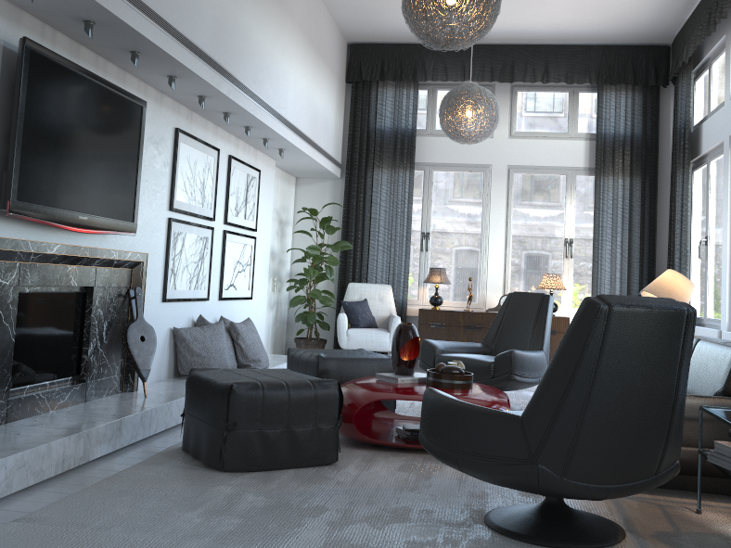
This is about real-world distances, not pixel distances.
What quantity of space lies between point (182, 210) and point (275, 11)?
1.65 metres

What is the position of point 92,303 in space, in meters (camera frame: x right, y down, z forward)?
(-1.37, 0.15, 4.13)

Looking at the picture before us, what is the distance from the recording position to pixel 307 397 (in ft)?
11.9

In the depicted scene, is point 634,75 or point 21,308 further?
point 634,75

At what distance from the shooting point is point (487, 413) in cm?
270

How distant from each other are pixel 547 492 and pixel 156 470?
1.65m

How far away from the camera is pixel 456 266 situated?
831cm

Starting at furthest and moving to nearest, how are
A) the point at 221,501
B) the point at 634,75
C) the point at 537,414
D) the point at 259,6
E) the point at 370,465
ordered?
the point at 634,75
the point at 259,6
the point at 370,465
the point at 221,501
the point at 537,414

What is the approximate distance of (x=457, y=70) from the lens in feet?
26.7

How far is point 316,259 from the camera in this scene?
25.0 ft

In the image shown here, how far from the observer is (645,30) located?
24.6 feet

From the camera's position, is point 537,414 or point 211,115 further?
point 211,115

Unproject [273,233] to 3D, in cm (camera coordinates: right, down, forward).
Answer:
(-88, -39, 785)

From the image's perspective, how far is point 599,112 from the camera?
26.1 ft

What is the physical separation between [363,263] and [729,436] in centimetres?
558

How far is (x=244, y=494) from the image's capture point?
3144mm

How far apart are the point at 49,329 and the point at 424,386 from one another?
185 centimetres

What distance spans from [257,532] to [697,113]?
6.32 metres

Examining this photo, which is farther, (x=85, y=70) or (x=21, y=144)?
(x=85, y=70)

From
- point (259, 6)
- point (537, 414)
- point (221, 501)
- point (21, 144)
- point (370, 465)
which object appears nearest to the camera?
point (537, 414)

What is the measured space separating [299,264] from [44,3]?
537cm

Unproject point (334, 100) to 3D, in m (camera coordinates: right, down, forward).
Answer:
(-0.30, -1.69, 7.92)

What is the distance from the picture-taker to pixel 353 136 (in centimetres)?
839
